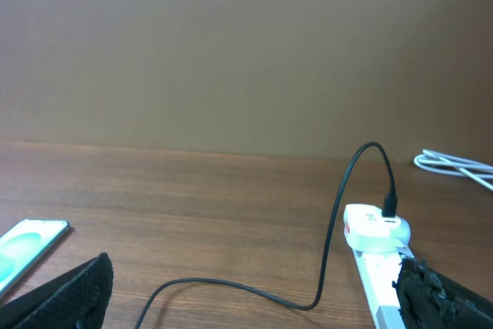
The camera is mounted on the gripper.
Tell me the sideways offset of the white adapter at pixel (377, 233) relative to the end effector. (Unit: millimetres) 136 mm to the right
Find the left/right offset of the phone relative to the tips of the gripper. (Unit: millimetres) 282 mm to the left
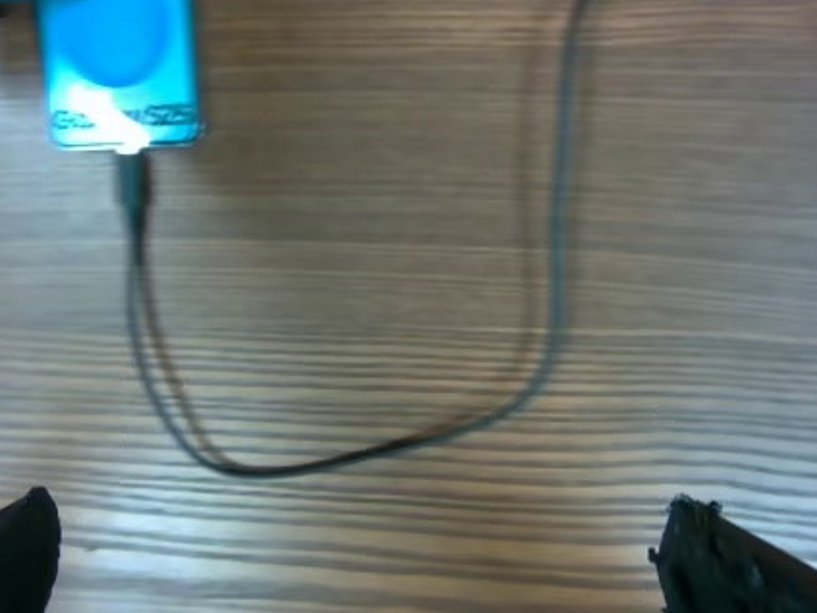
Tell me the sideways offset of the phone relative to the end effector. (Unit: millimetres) 104 mm to the left
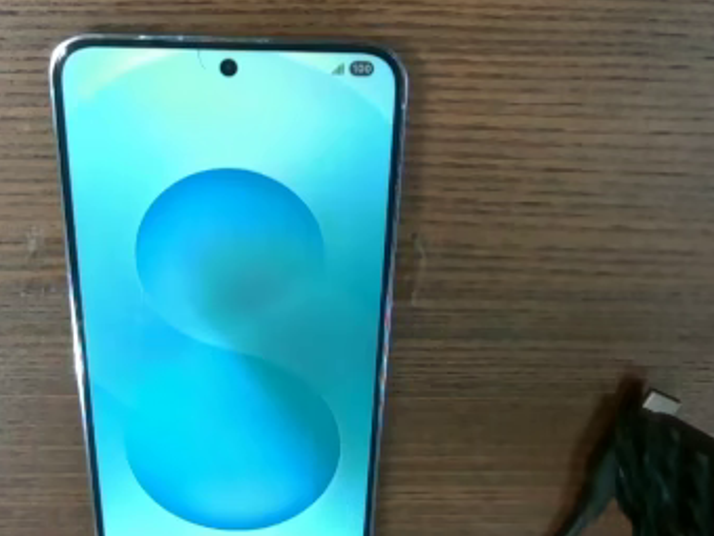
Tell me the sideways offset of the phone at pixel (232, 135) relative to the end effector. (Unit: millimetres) 16 mm to the left
